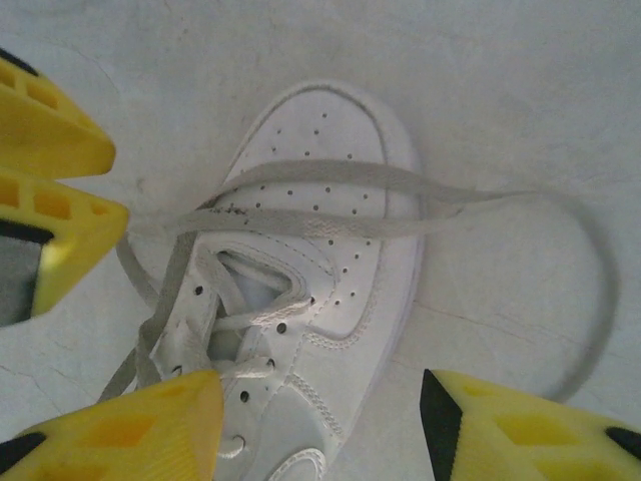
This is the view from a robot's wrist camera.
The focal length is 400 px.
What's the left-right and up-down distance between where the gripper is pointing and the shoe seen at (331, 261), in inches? 0.1 inches right; 0.2 inches up
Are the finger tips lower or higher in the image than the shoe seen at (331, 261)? lower
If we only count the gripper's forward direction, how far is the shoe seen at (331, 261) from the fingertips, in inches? 2.2 inches
